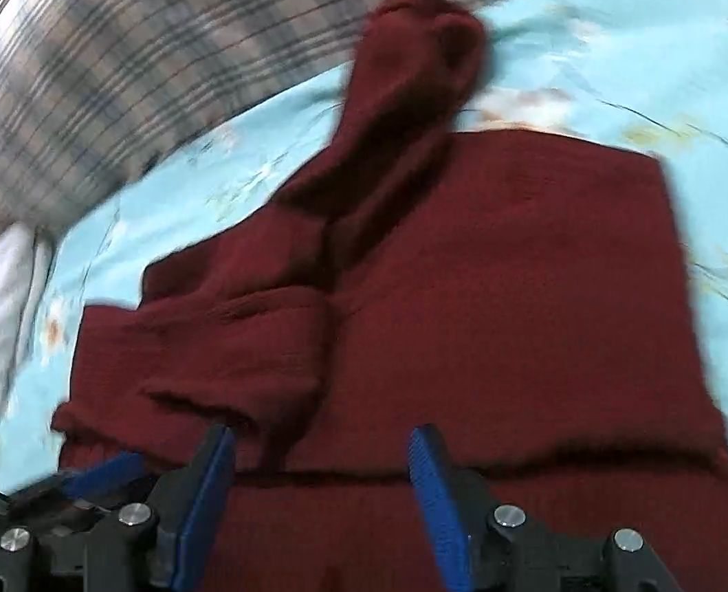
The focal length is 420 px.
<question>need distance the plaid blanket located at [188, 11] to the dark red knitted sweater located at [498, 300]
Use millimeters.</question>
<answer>411 millimetres</answer>
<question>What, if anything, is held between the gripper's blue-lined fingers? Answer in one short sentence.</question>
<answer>The gripper doesn't appear to be holding anything.</answer>
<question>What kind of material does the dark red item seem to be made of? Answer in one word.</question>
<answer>Fabric</answer>
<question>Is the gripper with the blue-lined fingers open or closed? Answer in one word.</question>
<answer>Open</answer>
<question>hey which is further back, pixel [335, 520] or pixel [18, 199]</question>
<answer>Pixel [18, 199]</answer>
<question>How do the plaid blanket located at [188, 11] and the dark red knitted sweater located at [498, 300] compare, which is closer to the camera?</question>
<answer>The dark red knitted sweater</answer>
